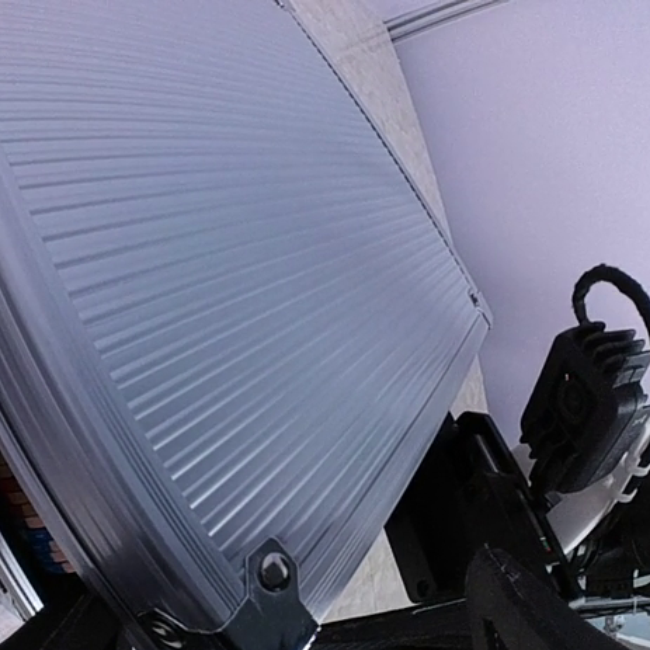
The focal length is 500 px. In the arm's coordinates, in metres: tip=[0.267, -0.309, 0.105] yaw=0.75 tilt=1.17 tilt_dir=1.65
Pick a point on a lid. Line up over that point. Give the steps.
Lid: at (208, 281)
Going straight down, the gripper lands at: (299, 583)
Offset right in the image ≈ -0.022 m
Offset up in the image ≈ 0.061 m
Image right, in the arm's axes = (cos(yaw), sin(yaw)) = (cos(0.75), sin(0.75)) = (0.732, 0.682)
Image up, in the arm's axes = (-sin(yaw), cos(yaw)) = (-0.682, 0.732)
Move = offset right * image right + offset up * image up = -0.022 * (0.732, 0.682) + 0.061 * (-0.682, 0.732) = (-0.058, 0.030) m
New position = tip + move = (0.267, -0.309) + (-0.058, 0.030) = (0.209, -0.279) m
Distance to move = sqrt((-0.058)^2 + 0.030^2) = 0.065 m
Lined up before moving (within 0.02 m)? 0.065 >= 0.02, so no
